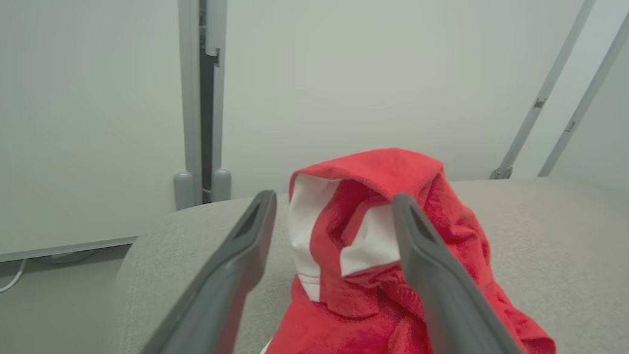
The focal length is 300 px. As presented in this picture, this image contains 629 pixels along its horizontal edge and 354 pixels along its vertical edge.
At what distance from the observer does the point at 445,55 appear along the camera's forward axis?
2.485 feet

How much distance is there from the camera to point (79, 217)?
0.628 meters

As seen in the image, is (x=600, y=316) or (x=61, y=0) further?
(x=61, y=0)

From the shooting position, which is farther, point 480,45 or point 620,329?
point 480,45

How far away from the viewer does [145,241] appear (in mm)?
356

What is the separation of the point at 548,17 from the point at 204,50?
954 millimetres

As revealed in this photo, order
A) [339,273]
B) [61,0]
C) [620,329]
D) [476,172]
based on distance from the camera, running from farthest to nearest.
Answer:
[476,172] → [61,0] → [620,329] → [339,273]

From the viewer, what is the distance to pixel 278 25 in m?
0.583

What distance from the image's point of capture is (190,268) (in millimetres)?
306

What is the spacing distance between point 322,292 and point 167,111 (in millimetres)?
532

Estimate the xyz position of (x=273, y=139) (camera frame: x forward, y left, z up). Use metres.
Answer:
(0.713, 0.096, 0.088)

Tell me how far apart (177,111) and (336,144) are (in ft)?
1.244

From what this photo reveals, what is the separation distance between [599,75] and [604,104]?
0.095 metres

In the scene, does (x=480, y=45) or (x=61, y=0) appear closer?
(x=61, y=0)

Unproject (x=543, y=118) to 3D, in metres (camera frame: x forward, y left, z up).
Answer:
(1.027, -0.849, 0.218)

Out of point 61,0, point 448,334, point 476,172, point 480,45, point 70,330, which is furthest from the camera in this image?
point 476,172

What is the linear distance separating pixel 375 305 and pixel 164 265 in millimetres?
233

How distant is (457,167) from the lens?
1041 millimetres

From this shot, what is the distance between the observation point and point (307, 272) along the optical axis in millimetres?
201

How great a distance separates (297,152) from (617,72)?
3.290 ft

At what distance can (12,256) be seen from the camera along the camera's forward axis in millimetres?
613

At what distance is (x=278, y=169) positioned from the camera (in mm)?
764

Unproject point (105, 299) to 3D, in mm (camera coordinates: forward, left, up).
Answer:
(641, 444, -260)
